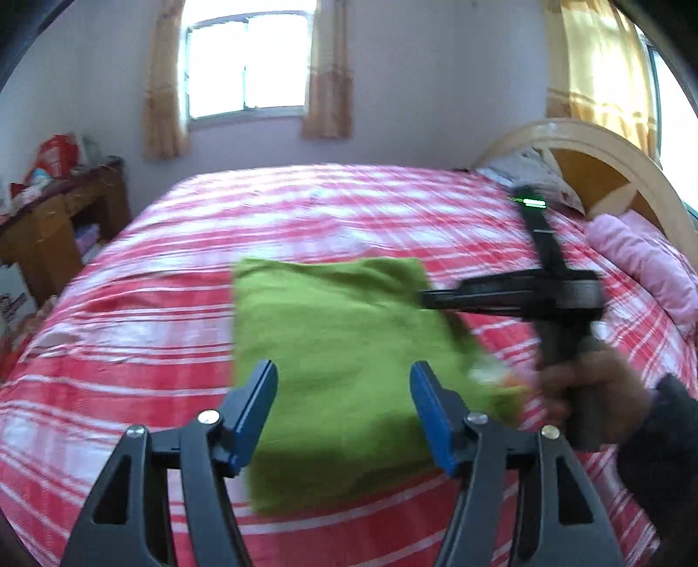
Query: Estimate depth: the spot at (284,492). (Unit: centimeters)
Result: 13.3 cm
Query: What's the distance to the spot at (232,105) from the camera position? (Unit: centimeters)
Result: 150.9 cm
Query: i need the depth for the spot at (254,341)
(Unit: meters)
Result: 0.215 m
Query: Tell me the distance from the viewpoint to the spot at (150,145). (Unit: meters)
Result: 1.321 m
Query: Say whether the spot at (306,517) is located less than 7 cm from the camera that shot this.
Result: no
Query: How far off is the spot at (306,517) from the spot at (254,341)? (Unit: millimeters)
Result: 145 mm
